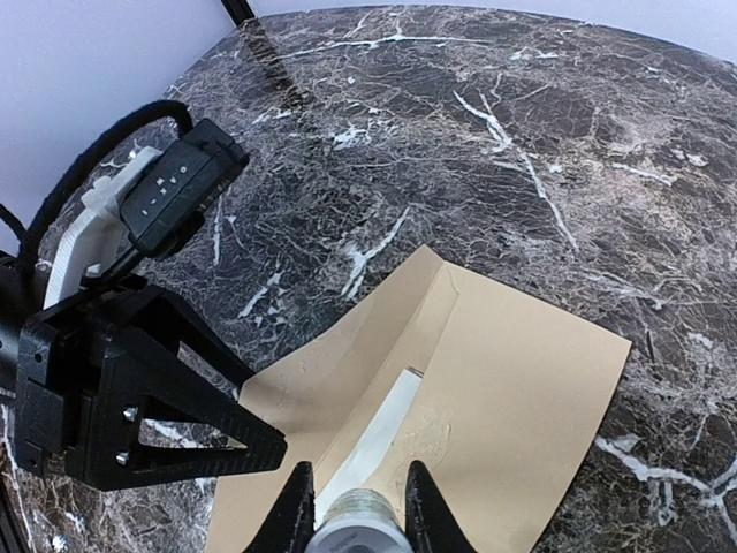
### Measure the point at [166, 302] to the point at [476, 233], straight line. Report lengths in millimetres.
Straight line: 169 millimetres.

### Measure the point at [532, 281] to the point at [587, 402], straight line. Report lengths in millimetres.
Straight line: 70 millimetres.

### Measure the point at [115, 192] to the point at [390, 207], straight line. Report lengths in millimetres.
Straight line: 170 millimetres.

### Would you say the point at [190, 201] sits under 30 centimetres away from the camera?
Yes.

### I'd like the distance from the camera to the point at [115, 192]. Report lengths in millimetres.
The camera is 118 millimetres from the point at [115, 192].

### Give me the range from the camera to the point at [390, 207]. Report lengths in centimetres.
Close to 25.0 centimetres.

